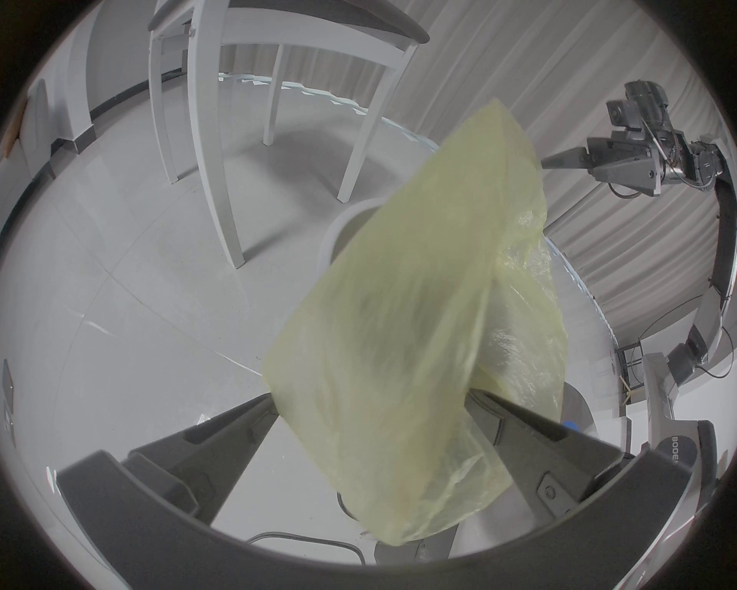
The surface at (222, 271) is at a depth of 333 mm.
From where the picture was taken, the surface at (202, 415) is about 226 mm away.
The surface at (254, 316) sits 327 mm from the camera.
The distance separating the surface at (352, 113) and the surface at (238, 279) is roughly 1226 mm.
